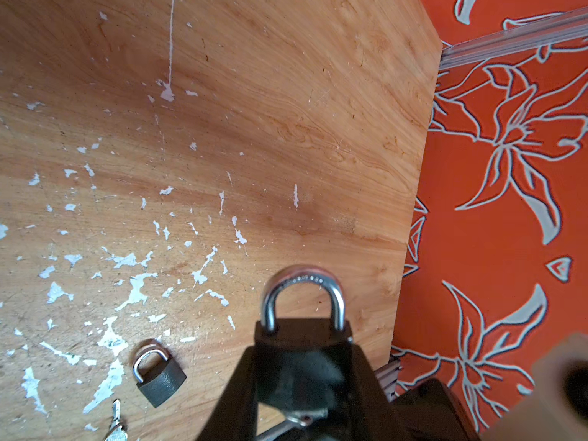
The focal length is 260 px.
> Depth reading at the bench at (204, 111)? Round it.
24 cm.
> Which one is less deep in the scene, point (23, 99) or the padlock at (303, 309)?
Point (23, 99).
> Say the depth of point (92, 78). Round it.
18 cm.
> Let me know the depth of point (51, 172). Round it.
18 cm.
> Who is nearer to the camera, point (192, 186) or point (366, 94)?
Point (192, 186).
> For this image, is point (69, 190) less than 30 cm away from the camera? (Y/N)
Y.
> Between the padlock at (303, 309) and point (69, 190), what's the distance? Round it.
29 cm.
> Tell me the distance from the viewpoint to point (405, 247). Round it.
58 cm.
